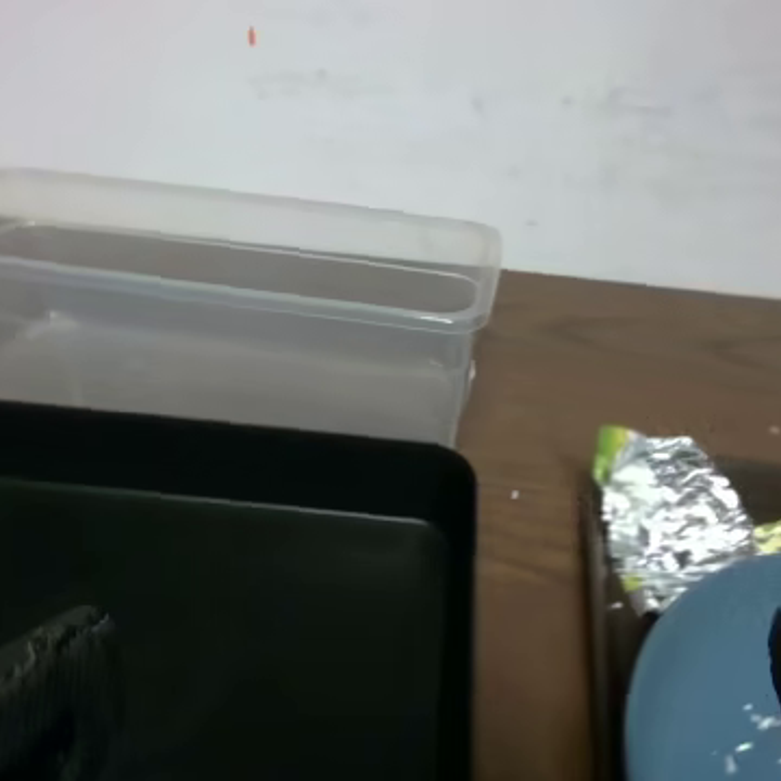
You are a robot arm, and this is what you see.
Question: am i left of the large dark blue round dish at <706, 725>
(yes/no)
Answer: Yes.

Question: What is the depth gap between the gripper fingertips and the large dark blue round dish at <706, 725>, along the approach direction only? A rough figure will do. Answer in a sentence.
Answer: Counting only the direction the gripper points, the large dark blue round dish at <706, 725> is ahead of the jaw tips by 11 centimetres.

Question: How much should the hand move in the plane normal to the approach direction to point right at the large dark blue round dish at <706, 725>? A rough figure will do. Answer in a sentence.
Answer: In the end effector's frame, pointing the fingers straight at the large dark blue round dish at <706, 725> calls for a shift of 10 centimetres to the right and 15 centimetres down.

